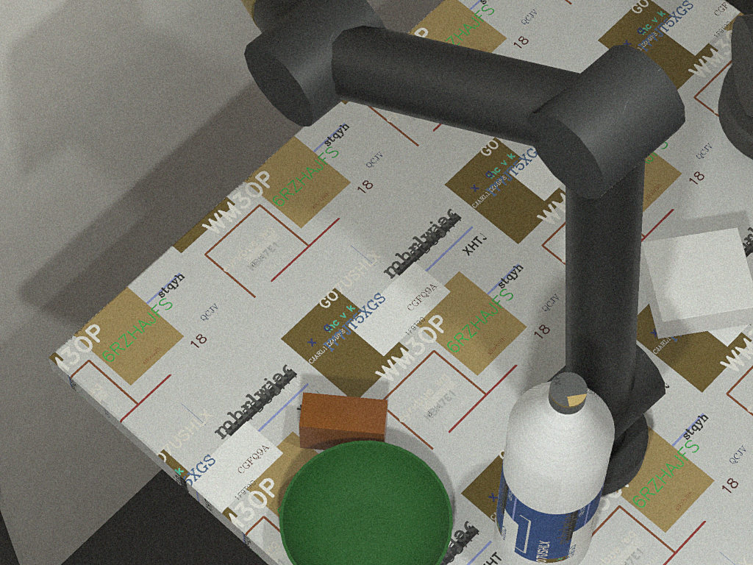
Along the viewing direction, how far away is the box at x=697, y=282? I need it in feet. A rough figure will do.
7 feet or so.
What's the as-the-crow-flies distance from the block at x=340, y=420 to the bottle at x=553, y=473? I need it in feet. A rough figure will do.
The distance is about 1 foot.
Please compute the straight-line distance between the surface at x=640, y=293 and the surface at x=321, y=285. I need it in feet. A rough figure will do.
Just about 1 foot.
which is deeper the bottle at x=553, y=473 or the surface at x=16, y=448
The surface at x=16, y=448 is further away.
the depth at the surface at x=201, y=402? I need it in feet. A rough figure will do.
Somewhere near 7 feet.
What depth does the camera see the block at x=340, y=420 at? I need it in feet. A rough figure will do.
The depth is 7 feet.
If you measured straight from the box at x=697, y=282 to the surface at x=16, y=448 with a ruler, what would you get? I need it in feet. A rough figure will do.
About 3 feet apart.
